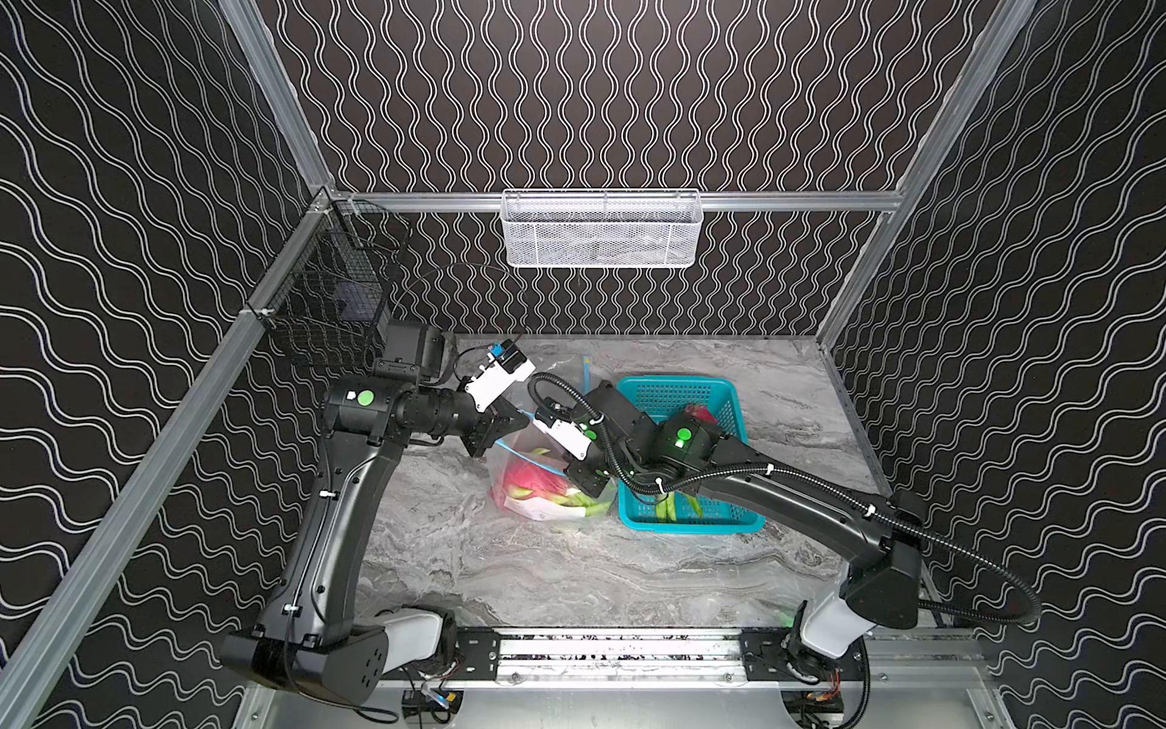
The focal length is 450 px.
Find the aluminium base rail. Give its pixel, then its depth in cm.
(565, 658), 77.1 cm
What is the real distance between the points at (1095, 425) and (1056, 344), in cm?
73.5
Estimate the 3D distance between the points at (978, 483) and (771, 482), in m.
0.560
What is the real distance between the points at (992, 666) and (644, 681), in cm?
56.9
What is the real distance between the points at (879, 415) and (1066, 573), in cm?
46.2
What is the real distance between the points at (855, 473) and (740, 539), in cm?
31.4
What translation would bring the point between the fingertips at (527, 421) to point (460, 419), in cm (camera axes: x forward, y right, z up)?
-10.6, -6.9, 1.2
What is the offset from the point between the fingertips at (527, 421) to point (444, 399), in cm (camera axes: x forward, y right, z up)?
-11.6, -8.5, 3.7
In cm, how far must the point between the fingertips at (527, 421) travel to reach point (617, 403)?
18.9
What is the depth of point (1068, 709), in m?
0.613
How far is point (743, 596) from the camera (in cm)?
82.2
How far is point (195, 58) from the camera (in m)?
0.635
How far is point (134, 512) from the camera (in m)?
0.510
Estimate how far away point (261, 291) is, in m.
0.743
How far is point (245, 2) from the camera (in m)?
0.694
